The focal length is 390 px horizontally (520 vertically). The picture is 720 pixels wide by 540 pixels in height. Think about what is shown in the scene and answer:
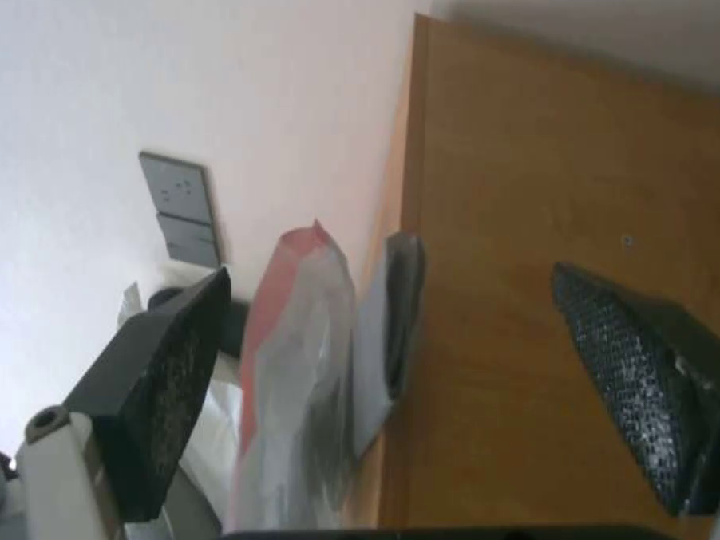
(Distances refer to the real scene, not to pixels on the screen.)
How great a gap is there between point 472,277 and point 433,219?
0.124ft

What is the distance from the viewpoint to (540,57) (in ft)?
1.152

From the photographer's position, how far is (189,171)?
0.521 meters

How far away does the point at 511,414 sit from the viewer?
0.200 metres

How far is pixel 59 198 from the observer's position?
23.55 inches

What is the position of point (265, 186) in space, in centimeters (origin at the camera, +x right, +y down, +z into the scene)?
(-12.9, -8.6, 52.7)

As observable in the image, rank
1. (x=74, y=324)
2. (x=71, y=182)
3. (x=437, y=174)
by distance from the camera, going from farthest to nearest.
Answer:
(x=74, y=324) > (x=71, y=182) > (x=437, y=174)

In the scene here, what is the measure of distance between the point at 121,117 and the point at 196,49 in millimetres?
147

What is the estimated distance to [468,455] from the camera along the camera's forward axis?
18.7 centimetres

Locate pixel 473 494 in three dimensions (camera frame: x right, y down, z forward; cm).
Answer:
(5.3, 7.8, 18.0)

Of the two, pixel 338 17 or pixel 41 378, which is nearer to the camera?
pixel 338 17

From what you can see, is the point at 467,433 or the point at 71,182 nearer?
the point at 467,433

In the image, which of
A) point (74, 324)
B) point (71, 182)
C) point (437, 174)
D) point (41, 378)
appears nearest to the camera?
point (437, 174)

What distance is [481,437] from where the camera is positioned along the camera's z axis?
192 millimetres

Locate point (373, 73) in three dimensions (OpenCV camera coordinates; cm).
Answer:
(1.4, -15.7, 41.1)

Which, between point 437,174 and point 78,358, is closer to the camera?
point 437,174

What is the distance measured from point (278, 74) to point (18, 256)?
628mm

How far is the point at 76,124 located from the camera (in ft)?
1.660

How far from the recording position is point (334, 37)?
15.47 inches

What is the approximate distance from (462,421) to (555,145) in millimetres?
194

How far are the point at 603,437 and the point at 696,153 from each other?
0.790 ft

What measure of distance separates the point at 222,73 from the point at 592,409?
42.5 centimetres

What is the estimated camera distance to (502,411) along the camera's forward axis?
199mm
